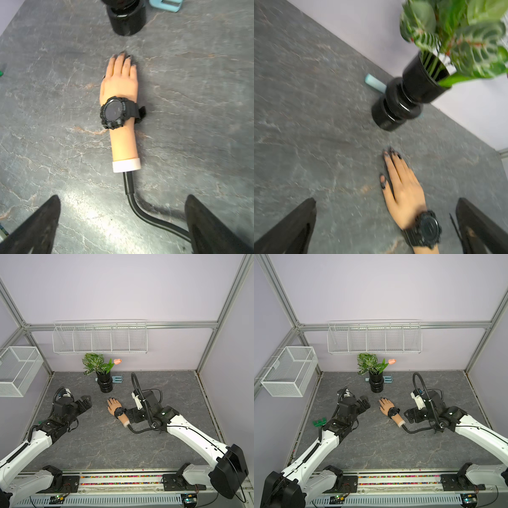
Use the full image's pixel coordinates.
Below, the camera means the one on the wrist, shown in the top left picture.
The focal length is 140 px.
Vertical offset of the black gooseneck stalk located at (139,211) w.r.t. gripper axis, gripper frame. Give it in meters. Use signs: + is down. 0.134
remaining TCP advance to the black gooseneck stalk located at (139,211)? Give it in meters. 0.085
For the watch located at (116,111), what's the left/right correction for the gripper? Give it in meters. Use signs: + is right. -0.010
